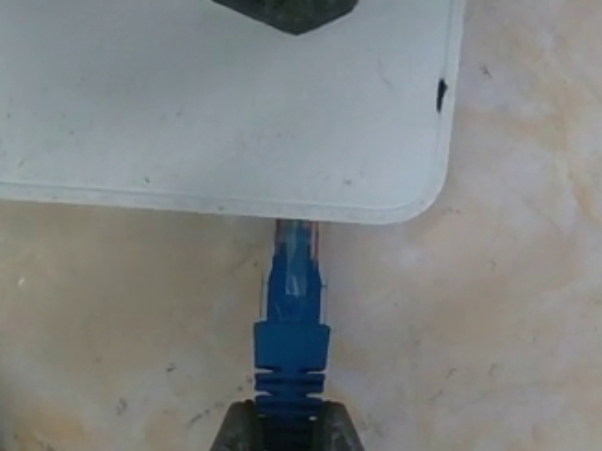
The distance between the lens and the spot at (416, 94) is 0.14 metres.
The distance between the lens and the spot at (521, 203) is 0.17 metres.
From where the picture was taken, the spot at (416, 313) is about 0.16 metres away.
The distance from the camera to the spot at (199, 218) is 0.15 metres.
